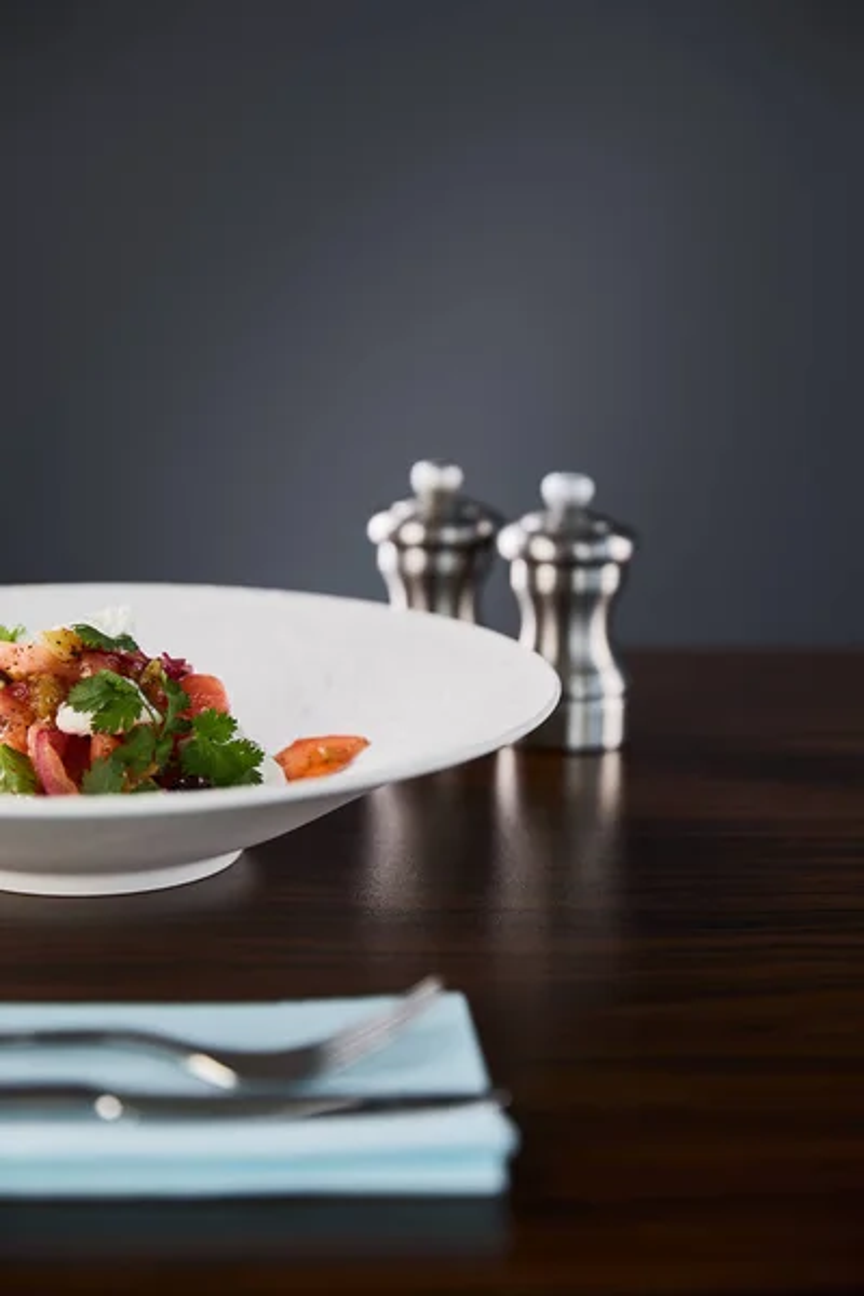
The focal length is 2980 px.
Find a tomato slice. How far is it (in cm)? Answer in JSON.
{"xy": [320, 754], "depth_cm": 103.0}
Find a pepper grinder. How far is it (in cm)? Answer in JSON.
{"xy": [571, 610], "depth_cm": 113.5}
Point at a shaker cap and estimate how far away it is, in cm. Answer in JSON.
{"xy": [435, 513], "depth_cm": 117.7}
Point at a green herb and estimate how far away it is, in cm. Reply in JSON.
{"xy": [109, 703], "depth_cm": 93.5}
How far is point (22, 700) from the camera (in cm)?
96.7
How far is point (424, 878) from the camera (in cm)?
95.7
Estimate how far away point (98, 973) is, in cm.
86.4
